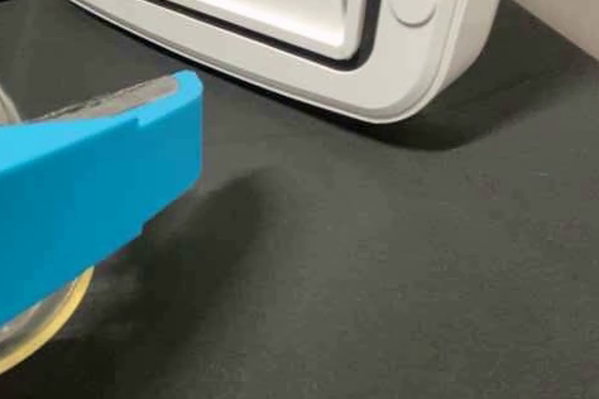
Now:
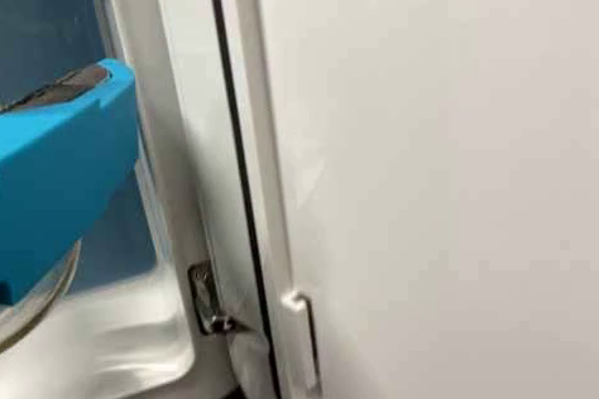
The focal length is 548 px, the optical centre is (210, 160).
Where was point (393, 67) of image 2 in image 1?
out of view
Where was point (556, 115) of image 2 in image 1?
out of view
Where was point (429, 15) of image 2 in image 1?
out of view
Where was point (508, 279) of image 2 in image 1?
out of view
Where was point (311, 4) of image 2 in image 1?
out of view
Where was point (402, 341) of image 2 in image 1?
out of view
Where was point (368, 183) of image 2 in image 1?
out of view
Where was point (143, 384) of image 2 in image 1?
out of view
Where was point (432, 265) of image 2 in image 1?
out of view
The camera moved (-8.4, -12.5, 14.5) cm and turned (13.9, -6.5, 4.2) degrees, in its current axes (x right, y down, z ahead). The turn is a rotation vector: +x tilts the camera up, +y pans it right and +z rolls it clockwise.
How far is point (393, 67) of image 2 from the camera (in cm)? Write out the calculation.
Same point in image 1: out of view, so can't triangulate
Depth ≈ 12.2 cm
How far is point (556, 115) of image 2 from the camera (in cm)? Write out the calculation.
Same point in image 1: out of view, so can't triangulate
Depth ≈ 10.1 cm
